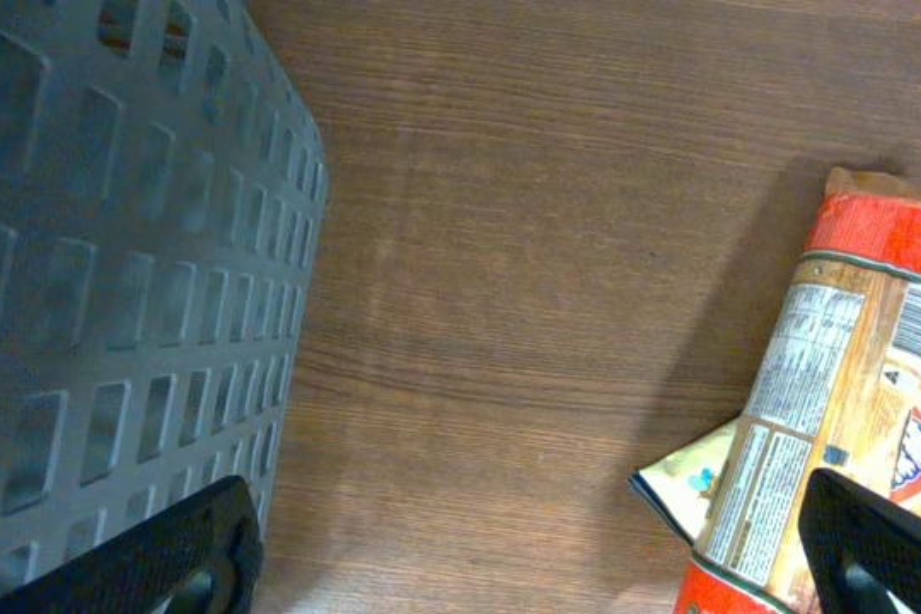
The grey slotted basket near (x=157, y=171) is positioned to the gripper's left.
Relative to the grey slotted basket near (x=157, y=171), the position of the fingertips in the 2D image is lower.
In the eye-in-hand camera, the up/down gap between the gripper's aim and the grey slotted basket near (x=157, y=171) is 3.4cm up.
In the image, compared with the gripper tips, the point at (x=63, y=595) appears lower.
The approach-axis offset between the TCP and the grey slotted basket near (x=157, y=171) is 10.7cm.
